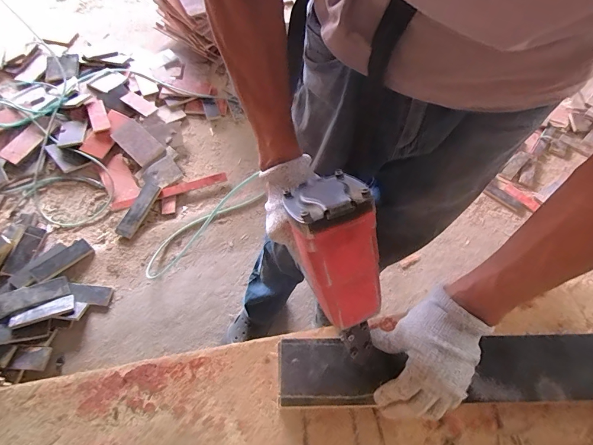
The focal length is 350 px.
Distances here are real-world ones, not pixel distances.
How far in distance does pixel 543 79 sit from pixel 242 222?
3.585ft

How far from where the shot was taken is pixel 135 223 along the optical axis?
1.302 meters

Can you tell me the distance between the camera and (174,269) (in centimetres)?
123.2

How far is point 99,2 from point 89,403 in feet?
7.948

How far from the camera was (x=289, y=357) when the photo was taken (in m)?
0.443

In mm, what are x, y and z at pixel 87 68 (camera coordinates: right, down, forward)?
(-1034, -759, 1711)

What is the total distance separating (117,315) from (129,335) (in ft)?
0.271

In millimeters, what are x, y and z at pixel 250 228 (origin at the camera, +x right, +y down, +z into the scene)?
(-174, 21, 1315)

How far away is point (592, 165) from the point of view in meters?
0.283

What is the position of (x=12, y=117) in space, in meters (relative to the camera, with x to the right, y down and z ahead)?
(-1.249, -0.462, 1.523)

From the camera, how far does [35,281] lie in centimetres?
113.8

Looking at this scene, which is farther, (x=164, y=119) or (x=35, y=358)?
(x=164, y=119)

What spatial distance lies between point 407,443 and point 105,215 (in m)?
1.303

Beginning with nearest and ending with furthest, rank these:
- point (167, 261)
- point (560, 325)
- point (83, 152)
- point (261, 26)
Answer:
point (261, 26)
point (560, 325)
point (167, 261)
point (83, 152)

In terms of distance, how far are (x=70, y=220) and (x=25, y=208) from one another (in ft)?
0.667

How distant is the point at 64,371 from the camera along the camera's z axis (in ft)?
3.433

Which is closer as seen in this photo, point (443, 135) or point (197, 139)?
point (443, 135)

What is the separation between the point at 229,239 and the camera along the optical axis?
129.2 cm

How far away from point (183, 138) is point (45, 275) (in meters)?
0.748

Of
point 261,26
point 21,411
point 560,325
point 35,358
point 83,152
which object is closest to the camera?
point 261,26

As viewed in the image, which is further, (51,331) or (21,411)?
(51,331)

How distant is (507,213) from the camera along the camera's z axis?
4.567ft

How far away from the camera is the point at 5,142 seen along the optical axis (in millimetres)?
1447
